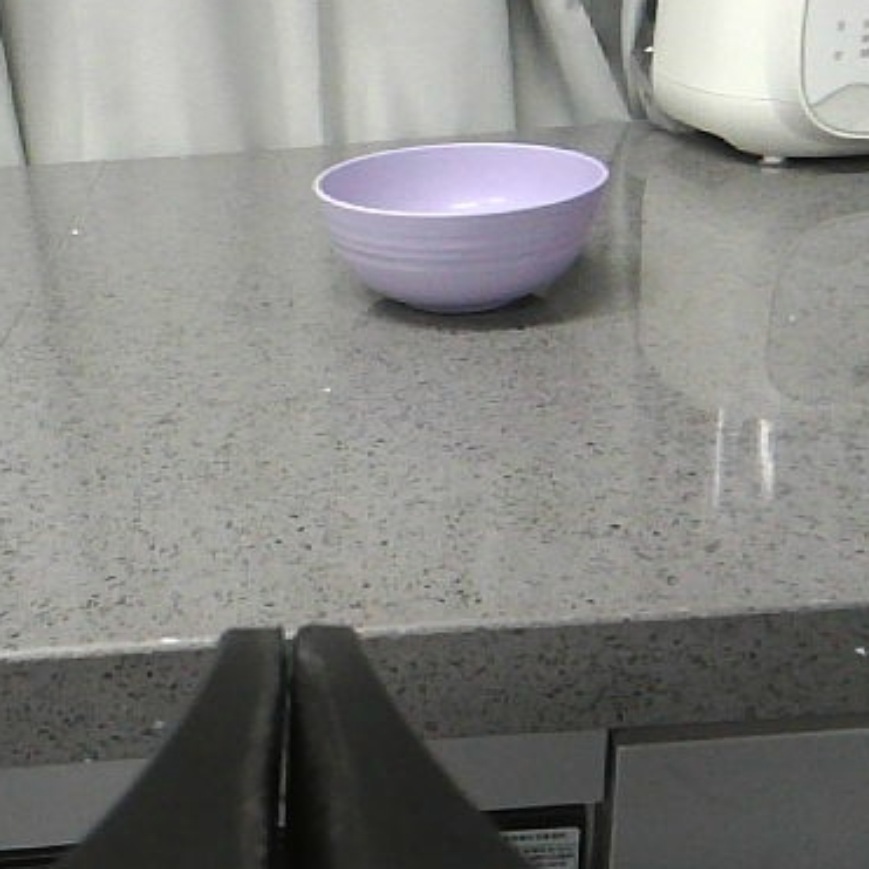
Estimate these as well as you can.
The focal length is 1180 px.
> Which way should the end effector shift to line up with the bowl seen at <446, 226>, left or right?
Right, no doubt.
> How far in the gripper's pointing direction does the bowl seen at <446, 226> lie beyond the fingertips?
That'd be 38.5 cm.
